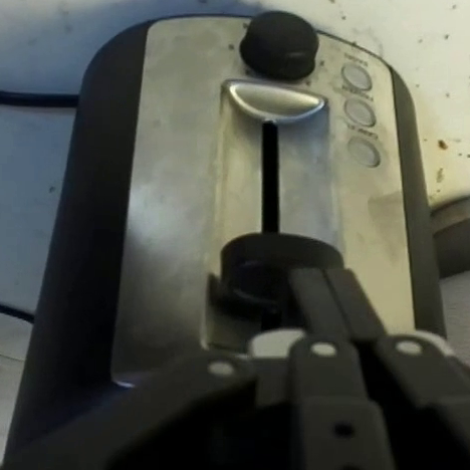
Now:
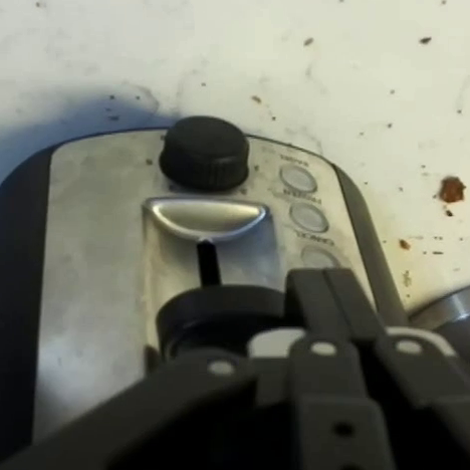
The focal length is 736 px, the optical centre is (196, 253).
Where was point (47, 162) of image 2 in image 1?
[143, 36]
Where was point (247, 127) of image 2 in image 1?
[319, 23]
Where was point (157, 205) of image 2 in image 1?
[233, 86]
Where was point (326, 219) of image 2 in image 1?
[375, 115]
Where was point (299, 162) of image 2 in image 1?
[360, 61]
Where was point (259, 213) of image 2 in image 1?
[319, 103]
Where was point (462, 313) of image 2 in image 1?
out of view
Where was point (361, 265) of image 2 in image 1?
[397, 160]
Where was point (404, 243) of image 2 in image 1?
[442, 143]
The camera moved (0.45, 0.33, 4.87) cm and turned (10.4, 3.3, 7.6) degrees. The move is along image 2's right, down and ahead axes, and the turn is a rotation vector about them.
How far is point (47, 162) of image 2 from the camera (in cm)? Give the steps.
Match in image 1: (143, 36)
Lens distortion: small
With the camera's turn undone = (143, 36) rotated by (-10.4, -3.3, -7.6) degrees = (84, 185)
Shift in x = 84 - 47 = 37 px
Pixels from centre = 84 - 196 = -112 px
Depth = (focal length * move right - pixels from centre * move ahead) / shift = (736 * 0.45 - (-112) * 4.87) / 37 = (331.2 - (-545.44)) / 37 = 876.64 / 37 = 23.7 cm
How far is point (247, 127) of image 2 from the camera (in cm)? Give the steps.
Match in image 1: (319, 23)
Lens distortion: small
With the camera's turn undone = (319, 23) rotated by (-10.4, -3.3, -7.6) degrees = (250, 153)
Shift in y = 153 - 127 = 26 px
Pixels from centre = 153 - 253 = -100 px
Depth = (focal length * move down - pixels from centre * move ahead) / shift = (736 * 0.33 - (-100) * 4.87) / 26 = (242.88 - (-487)) / 26 = 729.88 / 26 = 28.1 cm
